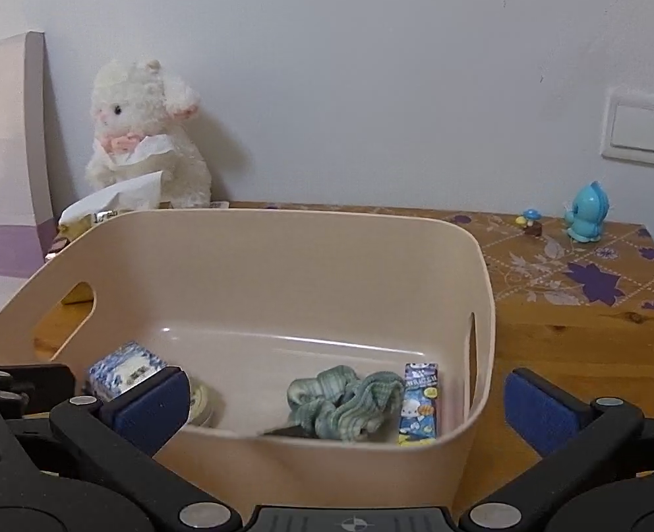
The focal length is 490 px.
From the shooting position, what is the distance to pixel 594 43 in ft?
1.53

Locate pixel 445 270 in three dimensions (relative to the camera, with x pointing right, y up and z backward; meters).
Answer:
(0.082, -0.003, -0.337)

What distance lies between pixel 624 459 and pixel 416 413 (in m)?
0.23

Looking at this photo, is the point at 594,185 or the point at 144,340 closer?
the point at 144,340

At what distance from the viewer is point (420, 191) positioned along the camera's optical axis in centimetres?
61.2

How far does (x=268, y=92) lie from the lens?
589 millimetres

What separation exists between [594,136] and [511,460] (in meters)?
0.42

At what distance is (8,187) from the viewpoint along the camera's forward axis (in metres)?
0.64

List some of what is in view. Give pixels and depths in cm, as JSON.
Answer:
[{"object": "blue figurine", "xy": [587, 214], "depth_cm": 50.6}]

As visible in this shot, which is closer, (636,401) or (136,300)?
(636,401)

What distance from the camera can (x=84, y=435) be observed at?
0.08 metres

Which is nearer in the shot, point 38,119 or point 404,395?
point 404,395

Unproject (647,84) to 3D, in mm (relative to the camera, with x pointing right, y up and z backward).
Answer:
(382, 218, -472)

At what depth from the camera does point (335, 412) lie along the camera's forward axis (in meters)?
0.29

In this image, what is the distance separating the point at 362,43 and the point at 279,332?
0.35m

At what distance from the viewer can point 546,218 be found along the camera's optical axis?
0.58 meters

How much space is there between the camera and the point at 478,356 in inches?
9.44

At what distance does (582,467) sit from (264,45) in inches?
23.20
